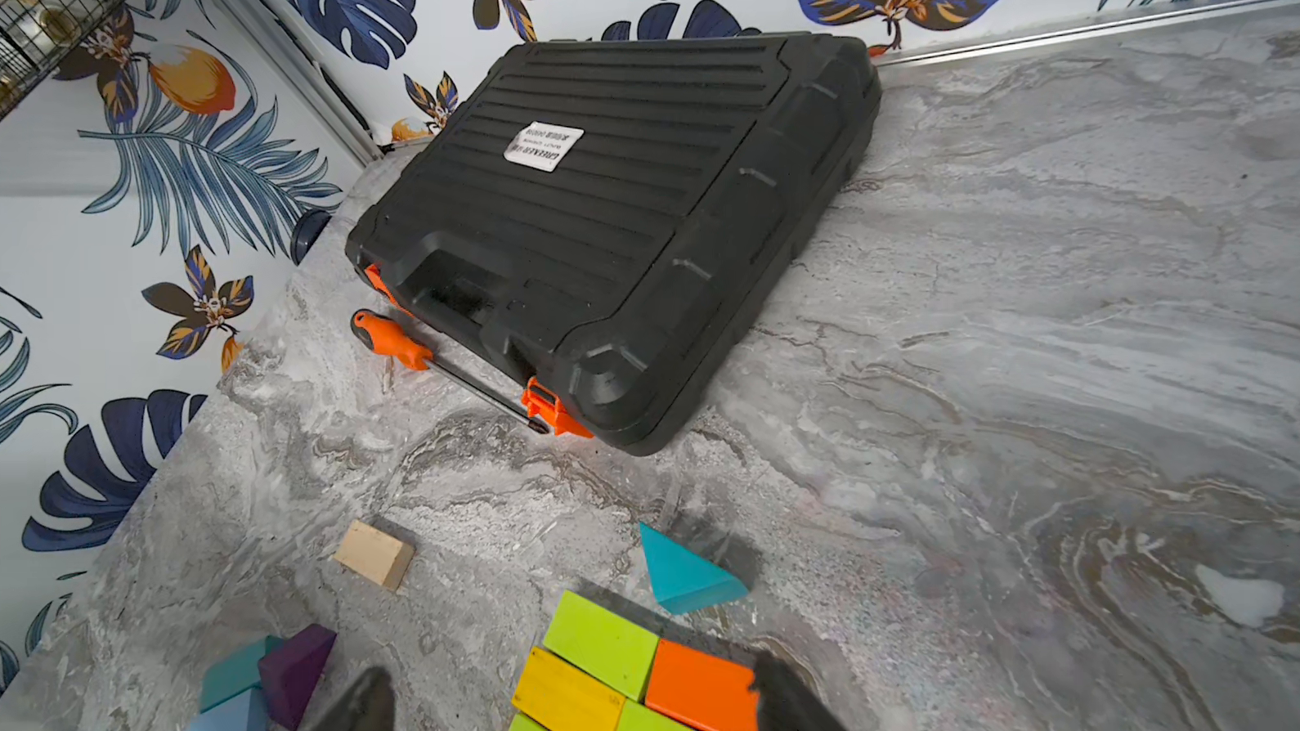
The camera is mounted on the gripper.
A grasp on the purple brick at (x=294, y=666) requires a jaw opening of about 3.9 centimetres.
The depth of the plain wooden brick at (x=376, y=553) is 38.0 centimetres.
